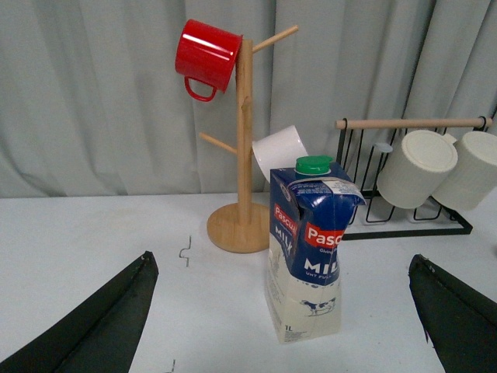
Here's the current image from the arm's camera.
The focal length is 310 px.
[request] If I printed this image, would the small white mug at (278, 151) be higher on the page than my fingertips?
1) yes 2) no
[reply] 1
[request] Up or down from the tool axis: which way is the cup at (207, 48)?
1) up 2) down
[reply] 1
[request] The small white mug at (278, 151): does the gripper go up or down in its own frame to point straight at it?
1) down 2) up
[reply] 1
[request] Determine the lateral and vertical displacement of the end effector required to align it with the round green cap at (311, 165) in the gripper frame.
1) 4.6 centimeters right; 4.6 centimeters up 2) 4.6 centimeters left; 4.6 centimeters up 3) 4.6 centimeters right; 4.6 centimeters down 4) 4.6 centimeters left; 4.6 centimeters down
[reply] 3
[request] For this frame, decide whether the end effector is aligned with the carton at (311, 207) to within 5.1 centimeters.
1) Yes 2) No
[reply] 2
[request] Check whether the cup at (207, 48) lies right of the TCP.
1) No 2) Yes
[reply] 1
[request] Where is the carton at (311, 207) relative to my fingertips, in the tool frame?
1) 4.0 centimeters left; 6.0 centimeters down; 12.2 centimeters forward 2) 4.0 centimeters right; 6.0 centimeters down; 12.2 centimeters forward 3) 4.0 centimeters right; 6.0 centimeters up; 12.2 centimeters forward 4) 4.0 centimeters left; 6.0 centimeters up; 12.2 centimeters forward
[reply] 2
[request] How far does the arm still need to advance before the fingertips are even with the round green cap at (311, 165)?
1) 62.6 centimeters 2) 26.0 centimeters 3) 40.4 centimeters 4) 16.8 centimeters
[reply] 4
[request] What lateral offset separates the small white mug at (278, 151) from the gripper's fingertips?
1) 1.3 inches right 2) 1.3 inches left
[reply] 1
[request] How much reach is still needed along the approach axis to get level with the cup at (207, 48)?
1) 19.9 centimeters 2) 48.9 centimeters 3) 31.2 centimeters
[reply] 3
